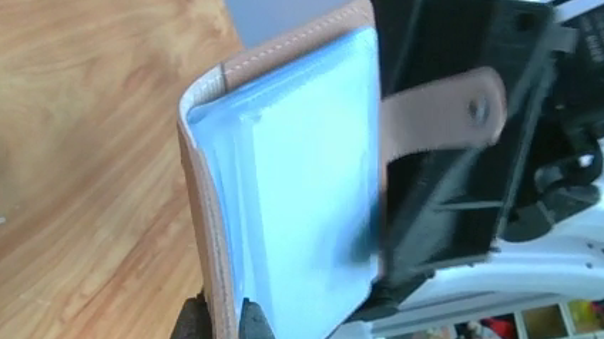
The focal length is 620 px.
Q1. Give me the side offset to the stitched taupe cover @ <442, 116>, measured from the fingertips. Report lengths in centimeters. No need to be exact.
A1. right by 8cm

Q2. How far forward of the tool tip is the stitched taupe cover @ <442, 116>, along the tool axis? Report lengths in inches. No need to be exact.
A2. roughly 4in

